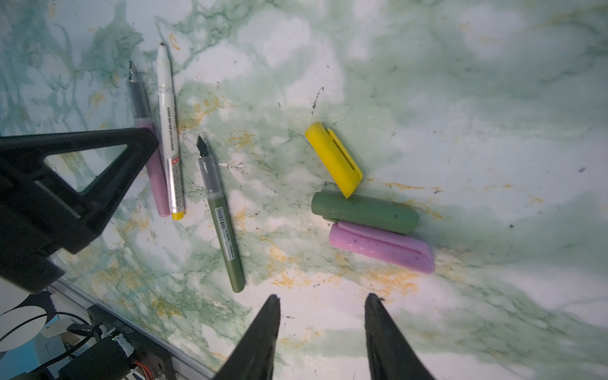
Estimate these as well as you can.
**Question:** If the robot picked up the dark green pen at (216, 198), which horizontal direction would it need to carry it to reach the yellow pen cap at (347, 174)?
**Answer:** Right

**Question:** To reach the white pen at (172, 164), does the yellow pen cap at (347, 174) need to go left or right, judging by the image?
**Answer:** Left

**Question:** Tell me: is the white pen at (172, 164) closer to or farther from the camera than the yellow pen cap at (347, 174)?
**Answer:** Farther

